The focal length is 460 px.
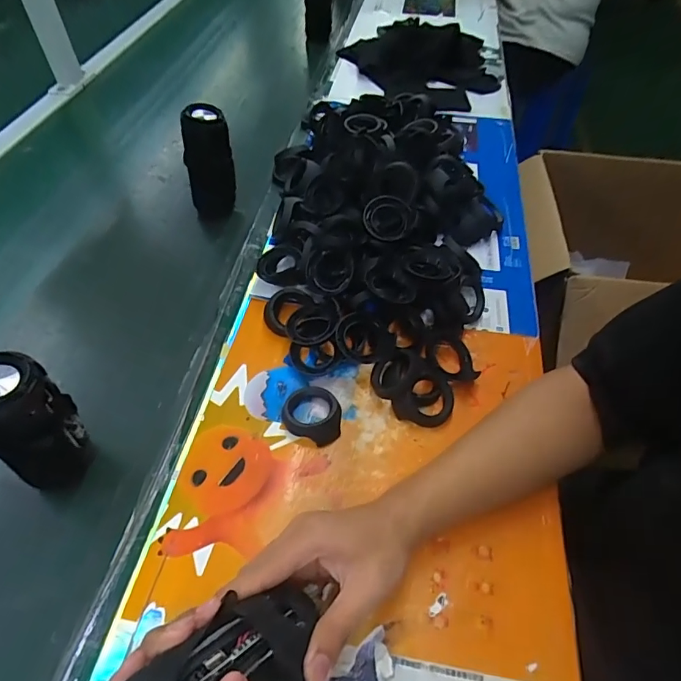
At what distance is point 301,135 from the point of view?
866 millimetres

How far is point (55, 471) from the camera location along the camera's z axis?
18.02 inches

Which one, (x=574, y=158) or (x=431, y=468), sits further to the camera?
(x=574, y=158)

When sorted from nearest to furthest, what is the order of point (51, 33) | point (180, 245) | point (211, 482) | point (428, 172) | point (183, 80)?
point (211, 482) < point (428, 172) < point (180, 245) < point (51, 33) < point (183, 80)

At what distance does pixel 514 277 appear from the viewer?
0.644m

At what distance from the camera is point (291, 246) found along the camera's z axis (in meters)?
0.611

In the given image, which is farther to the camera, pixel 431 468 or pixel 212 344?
pixel 212 344

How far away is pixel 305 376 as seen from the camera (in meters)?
0.522

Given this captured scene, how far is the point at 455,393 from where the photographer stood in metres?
0.522

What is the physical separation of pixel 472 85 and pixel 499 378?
749mm

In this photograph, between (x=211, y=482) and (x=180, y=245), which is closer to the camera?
(x=211, y=482)

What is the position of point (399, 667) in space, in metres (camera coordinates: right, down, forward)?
(0.046, 0.258, 0.364)

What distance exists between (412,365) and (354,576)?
23.2 cm

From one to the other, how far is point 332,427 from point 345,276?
0.185 metres

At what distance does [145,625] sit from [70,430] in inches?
7.30

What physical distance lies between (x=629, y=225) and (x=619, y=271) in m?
0.113

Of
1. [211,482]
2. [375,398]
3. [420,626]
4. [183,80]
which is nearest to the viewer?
[420,626]

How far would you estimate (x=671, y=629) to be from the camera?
29.2 centimetres

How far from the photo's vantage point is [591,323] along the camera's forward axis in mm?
736

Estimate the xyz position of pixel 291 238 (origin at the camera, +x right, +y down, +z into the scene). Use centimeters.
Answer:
(-6.4, -13.5, 61.1)

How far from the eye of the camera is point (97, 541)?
0.436 m

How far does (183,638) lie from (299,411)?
253 millimetres

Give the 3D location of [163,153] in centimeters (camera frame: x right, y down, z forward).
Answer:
(-32.9, -34.9, 86.6)
